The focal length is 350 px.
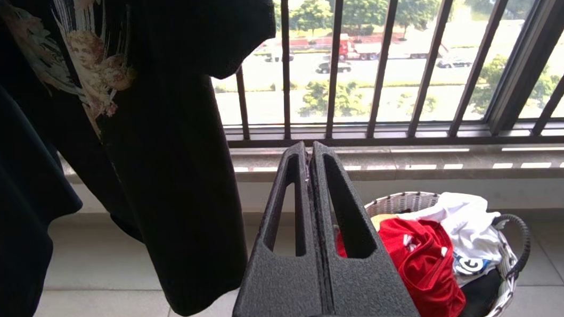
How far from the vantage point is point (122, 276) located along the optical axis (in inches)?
43.45

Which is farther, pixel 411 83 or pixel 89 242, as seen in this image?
pixel 89 242

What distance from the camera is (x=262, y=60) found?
3.114 ft

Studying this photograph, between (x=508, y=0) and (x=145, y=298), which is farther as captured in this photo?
(x=145, y=298)

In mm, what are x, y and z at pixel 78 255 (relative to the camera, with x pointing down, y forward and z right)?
(334, 1161, -701)

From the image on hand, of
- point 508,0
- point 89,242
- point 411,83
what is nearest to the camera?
point 508,0

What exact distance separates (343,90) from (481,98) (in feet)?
1.399

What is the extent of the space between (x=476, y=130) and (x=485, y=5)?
0.388 meters

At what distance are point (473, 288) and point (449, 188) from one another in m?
0.442

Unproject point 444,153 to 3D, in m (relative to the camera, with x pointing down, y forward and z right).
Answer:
(-0.016, 1.092, 0.508)

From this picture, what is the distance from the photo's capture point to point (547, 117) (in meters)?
1.028

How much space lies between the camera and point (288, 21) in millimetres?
851

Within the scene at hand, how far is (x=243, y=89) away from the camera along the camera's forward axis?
3.174 feet

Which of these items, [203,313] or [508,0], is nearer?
[508,0]

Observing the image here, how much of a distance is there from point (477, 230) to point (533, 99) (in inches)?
21.26

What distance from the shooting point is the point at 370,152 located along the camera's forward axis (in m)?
1.098

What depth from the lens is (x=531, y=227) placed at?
118.8cm

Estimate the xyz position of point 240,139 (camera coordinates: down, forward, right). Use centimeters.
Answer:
(-5.9, 107.4, -13.0)

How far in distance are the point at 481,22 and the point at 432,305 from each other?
0.692 m

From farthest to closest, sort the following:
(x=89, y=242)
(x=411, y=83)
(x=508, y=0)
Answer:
(x=89, y=242), (x=411, y=83), (x=508, y=0)

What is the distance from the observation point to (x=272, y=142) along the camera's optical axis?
1079 mm

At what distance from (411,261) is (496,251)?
240mm

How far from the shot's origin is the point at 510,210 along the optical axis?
46.49 inches
